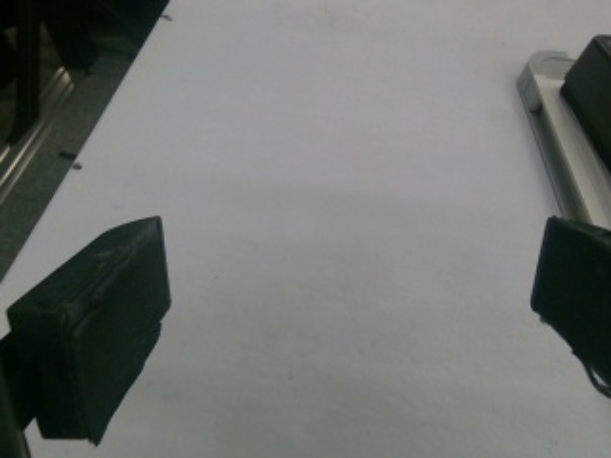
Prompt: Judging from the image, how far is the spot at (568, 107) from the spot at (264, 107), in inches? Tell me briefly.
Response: Roughly 5.8 in in a straight line.

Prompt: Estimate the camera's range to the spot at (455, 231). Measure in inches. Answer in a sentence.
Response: I'd say 6.6 in.

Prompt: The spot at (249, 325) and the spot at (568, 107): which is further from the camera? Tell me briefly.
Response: the spot at (568, 107)

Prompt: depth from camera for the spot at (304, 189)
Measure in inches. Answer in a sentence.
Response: That's 6.9 in.

